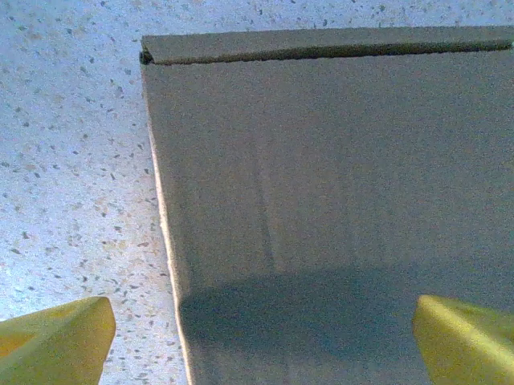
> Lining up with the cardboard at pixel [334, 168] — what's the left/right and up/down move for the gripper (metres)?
0.026 right, 0.030 up
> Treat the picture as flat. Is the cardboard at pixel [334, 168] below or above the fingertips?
above
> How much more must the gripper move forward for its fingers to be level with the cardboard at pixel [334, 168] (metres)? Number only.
0.040
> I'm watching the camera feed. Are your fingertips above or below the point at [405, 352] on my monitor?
above
